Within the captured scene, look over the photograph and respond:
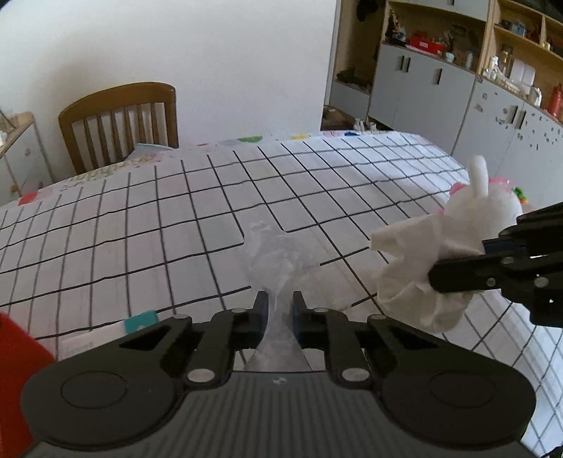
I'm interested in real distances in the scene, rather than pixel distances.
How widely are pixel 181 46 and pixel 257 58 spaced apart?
313 mm

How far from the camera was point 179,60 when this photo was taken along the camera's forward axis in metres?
0.766

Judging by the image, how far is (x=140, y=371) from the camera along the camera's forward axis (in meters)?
0.056

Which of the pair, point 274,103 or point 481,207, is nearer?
point 481,207

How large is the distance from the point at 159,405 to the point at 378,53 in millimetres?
2712

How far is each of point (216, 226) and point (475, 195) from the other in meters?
0.267

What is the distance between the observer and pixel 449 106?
1.540 metres

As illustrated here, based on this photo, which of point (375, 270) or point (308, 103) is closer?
point (375, 270)

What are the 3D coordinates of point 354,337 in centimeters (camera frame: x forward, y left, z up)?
(7.9, -2.5, -3.3)

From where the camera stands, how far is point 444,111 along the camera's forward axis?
159.7 centimetres

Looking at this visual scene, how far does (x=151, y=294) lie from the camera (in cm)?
19.5

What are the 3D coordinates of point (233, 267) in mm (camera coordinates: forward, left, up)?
(223, 38, -28)

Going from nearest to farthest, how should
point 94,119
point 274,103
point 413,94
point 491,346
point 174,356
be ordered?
point 174,356 → point 491,346 → point 94,119 → point 274,103 → point 413,94

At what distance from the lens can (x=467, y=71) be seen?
1264 millimetres

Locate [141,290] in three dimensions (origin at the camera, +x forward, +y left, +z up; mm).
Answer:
(197, 115, -46)

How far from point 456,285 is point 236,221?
0.206 meters

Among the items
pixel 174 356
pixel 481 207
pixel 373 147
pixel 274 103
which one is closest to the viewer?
pixel 174 356

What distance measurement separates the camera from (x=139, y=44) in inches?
25.47

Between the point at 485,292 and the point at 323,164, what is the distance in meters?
0.267

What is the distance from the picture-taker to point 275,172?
0.334 m

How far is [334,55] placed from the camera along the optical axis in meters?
2.347

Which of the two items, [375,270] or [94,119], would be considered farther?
[94,119]

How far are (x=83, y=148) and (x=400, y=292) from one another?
3.481 ft
